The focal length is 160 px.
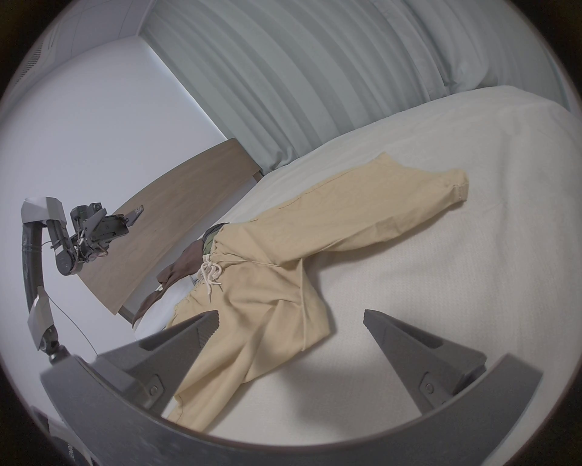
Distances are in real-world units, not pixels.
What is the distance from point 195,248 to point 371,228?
1.842ft

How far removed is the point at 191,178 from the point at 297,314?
116.3cm

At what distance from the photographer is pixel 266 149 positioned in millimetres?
1200

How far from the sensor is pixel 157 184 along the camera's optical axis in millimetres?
779

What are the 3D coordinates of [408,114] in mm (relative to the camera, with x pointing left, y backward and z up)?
(-523, -483, 525)

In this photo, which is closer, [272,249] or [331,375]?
[331,375]

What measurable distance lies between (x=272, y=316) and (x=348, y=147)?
609 millimetres

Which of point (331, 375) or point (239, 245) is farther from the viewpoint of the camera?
point (239, 245)

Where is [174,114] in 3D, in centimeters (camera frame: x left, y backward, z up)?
(95.6, -90.4, 97.7)

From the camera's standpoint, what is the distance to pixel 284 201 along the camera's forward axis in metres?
0.41

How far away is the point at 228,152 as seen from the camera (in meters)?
1.18

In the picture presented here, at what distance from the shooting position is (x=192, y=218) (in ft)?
2.98

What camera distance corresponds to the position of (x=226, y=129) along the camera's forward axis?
116.3 cm

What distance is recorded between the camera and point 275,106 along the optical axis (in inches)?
37.39

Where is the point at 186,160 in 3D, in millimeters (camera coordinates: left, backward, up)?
(741, -935, 520)

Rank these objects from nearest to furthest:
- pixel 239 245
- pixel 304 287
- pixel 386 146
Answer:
pixel 304 287
pixel 239 245
pixel 386 146

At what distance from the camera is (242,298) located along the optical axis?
16.8 centimetres

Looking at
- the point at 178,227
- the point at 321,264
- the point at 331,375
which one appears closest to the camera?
the point at 331,375

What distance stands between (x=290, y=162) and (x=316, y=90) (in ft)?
1.87

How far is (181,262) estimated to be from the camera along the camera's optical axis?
1.533ft

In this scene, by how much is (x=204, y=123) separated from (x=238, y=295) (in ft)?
5.13

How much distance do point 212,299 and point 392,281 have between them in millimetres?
275
